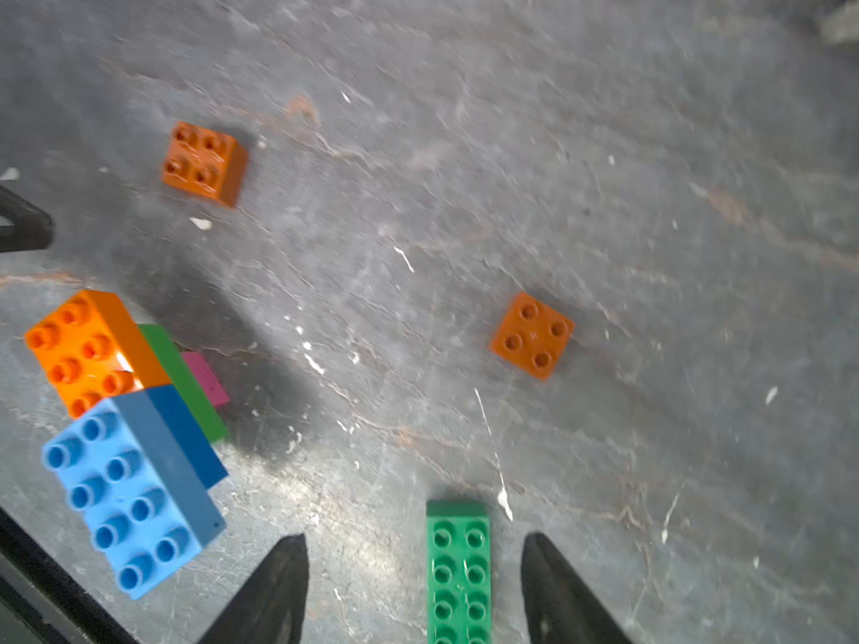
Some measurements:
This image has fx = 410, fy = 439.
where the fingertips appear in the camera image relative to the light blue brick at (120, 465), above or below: below
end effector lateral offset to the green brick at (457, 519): right by 2.1 centimetres
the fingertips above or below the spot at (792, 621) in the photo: above
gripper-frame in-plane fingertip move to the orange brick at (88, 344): left by 13.6 centimetres / up by 0.6 centimetres
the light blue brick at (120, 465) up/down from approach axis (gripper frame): down by 2.1 centimetres
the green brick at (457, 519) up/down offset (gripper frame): down by 8.2 centimetres
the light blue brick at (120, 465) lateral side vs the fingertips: left
